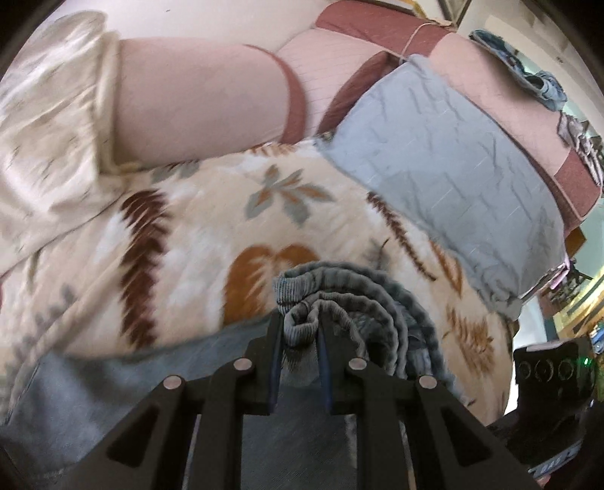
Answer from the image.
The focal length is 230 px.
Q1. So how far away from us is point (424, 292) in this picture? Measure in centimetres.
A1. Approximately 30.1 cm.

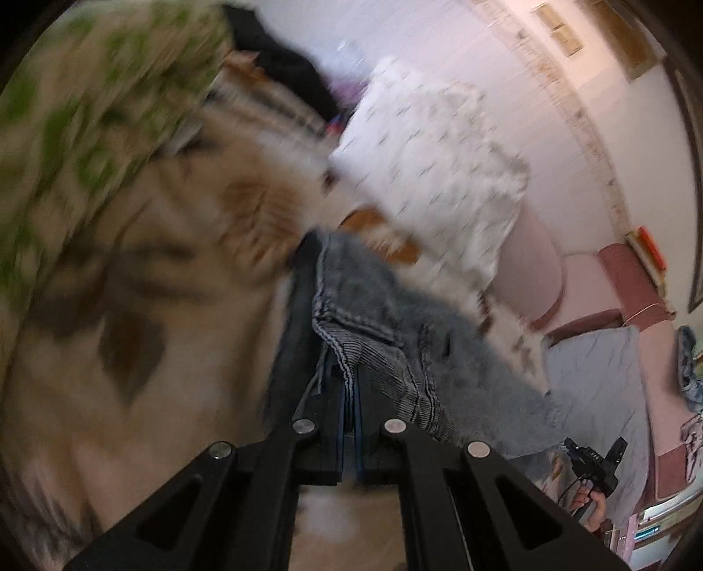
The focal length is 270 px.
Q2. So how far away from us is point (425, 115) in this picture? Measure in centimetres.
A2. Approximately 33.9 cm.

